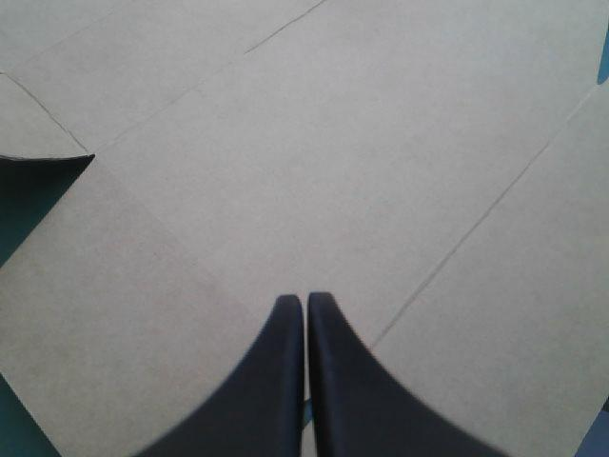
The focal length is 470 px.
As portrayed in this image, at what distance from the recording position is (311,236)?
229 millimetres

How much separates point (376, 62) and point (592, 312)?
0.569ft

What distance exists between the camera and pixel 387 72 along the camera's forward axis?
27.9cm

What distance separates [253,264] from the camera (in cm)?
22.1

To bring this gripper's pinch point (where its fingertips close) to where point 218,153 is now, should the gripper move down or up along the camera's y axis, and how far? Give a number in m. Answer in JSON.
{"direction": "up", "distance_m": 0.059}

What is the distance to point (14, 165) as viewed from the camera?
0.238 meters

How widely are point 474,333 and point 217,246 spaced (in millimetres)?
124

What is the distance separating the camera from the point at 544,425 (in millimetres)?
195

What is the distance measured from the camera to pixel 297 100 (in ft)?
0.875

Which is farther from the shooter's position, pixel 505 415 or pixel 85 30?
pixel 85 30

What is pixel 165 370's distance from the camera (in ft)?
0.651

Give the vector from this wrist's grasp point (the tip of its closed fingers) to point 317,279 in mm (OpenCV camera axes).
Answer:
(6, 3, 99)

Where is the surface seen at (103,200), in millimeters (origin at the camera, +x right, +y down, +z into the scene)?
(-97, -2, 233)

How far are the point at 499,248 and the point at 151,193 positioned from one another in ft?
0.567

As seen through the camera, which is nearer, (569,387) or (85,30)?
(569,387)

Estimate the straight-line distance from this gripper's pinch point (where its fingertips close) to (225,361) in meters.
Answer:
0.094

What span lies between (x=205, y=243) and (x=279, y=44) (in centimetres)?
13.4

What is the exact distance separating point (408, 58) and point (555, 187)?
11.1cm

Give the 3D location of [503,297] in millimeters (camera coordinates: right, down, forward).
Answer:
(94, 43, 219)

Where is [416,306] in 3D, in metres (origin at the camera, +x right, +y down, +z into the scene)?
(0.053, 0.046, 0.216)

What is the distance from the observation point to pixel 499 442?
0.629 ft

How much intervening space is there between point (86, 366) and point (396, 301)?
136 mm

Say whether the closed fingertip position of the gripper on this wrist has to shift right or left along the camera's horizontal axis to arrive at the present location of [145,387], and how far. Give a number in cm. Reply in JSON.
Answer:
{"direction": "left", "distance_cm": 6.6}

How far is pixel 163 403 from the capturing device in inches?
7.58

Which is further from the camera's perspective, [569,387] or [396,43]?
[396,43]
